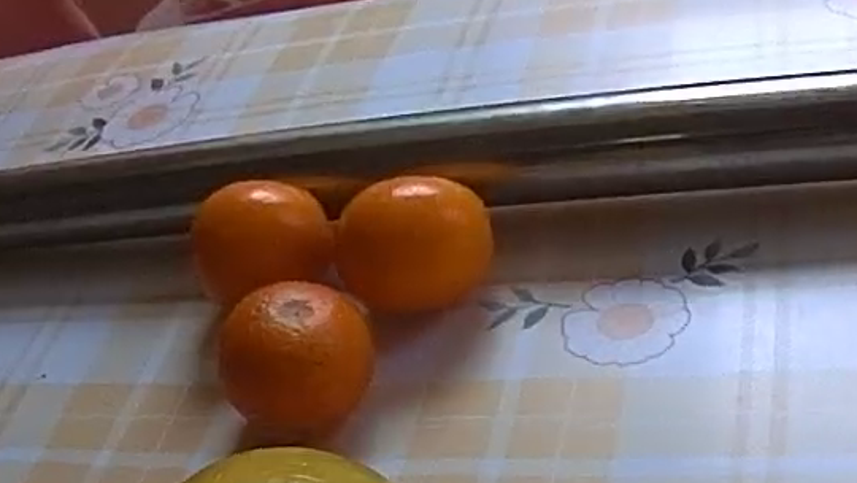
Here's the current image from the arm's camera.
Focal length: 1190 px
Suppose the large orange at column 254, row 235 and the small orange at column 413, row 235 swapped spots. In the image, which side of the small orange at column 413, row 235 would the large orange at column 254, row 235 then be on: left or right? Right
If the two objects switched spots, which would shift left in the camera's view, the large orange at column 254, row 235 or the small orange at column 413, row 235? The small orange
